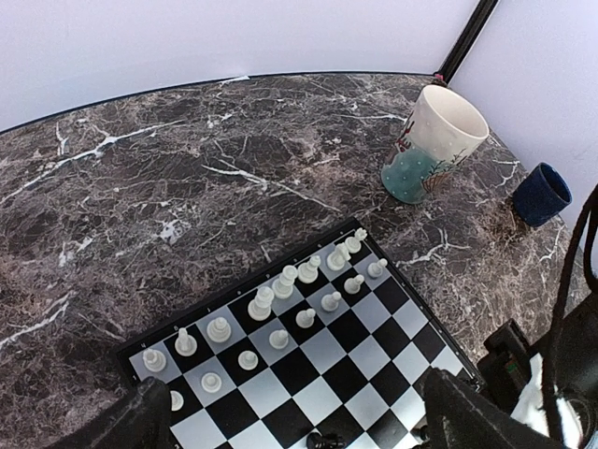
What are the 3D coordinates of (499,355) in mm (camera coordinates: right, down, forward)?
(118, 74, 145)

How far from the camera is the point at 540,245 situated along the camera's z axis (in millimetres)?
446

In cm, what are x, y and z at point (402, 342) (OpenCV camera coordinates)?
(10.7, 11.2, 28.2)

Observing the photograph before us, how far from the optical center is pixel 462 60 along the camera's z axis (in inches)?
27.63

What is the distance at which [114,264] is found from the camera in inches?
10.86

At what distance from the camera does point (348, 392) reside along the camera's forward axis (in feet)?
0.808

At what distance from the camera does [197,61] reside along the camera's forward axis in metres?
0.451

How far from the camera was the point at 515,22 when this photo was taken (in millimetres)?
529

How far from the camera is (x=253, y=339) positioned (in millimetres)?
256

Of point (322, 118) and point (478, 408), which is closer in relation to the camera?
point (478, 408)

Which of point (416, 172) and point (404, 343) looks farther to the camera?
point (416, 172)

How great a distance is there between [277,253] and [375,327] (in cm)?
12.2

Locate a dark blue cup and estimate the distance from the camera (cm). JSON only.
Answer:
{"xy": [542, 194], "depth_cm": 41.7}

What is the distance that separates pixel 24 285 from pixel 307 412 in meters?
0.290

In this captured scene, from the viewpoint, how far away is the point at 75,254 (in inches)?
10.57

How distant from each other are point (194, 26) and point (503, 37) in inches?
27.89

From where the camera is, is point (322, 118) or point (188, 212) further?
point (322, 118)

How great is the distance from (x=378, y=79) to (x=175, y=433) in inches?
26.08
